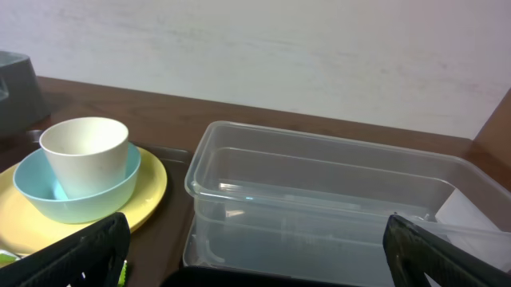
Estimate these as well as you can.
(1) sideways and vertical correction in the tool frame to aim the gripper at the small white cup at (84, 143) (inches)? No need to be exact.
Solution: Left 7 inches / down 2 inches.
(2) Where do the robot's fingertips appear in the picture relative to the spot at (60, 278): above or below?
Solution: Above.
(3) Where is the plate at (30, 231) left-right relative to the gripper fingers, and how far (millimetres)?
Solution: Left 219 millimetres.
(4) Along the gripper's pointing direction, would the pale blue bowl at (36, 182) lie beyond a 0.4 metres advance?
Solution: No.
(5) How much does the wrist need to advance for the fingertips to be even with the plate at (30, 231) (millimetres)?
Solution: 120 millimetres.
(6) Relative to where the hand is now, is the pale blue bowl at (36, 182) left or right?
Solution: Left.
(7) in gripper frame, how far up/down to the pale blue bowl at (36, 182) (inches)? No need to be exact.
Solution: Down 3 inches.
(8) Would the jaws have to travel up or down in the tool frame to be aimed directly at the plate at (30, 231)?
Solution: Down.
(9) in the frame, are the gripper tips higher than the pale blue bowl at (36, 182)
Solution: No.
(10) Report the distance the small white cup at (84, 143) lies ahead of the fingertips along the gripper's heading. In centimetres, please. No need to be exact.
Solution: 18 centimetres.
